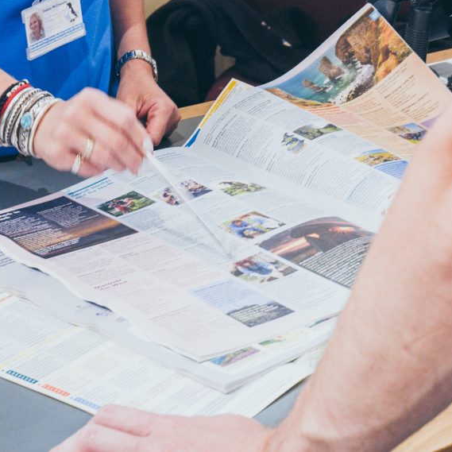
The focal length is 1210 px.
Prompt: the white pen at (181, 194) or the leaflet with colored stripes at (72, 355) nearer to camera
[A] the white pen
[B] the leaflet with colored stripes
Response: [B]

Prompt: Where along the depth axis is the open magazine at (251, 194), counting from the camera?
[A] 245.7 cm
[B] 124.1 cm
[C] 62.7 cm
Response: [B]

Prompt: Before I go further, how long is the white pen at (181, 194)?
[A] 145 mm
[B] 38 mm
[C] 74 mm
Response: [A]

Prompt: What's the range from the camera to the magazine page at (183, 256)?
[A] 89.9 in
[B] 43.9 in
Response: [B]

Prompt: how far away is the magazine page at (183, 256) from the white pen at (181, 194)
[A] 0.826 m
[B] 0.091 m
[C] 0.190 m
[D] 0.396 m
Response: [B]

